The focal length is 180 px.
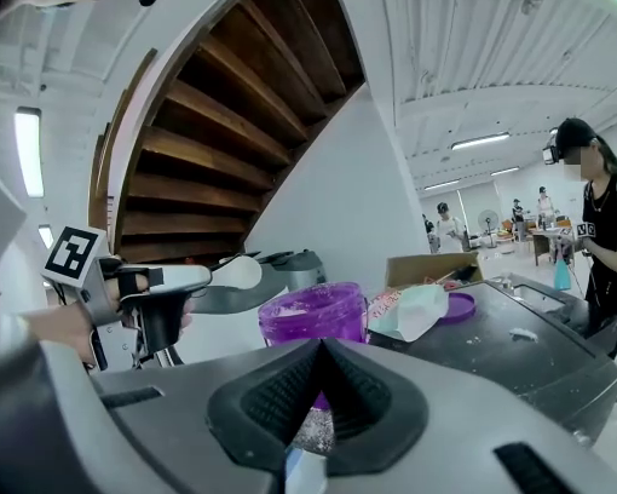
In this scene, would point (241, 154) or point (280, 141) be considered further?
point (280, 141)

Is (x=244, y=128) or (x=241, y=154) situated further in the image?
(x=241, y=154)

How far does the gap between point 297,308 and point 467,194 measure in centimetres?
540.3

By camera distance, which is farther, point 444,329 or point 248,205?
point 248,205

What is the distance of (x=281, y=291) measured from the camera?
2.467 ft

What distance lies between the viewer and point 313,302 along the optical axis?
13.88 inches

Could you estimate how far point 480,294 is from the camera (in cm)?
38.1

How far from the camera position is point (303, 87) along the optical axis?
3.624 ft

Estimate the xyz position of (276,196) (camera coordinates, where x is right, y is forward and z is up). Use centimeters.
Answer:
(-32.2, 177.8, 49.8)

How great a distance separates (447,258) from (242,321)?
1085mm

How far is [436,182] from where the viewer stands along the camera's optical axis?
366.3 centimetres

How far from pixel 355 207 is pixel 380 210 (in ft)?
0.717

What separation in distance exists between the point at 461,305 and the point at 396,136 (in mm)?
2191

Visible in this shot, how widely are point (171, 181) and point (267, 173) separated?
88.0 centimetres

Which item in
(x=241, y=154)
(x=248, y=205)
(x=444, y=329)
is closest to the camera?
(x=444, y=329)

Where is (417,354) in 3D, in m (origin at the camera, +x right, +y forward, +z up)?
(0.201, 0.276, -0.203)

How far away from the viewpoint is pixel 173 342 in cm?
19.2

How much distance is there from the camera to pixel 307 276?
1.210m

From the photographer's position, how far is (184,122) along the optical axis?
0.827 m

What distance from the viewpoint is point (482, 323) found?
269mm

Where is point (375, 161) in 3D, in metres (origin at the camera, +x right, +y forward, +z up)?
(0.570, 1.427, 0.744)

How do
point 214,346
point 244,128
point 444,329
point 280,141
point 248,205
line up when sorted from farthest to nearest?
point 248,205
point 280,141
point 244,128
point 214,346
point 444,329

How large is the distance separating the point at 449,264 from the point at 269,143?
1.572 m
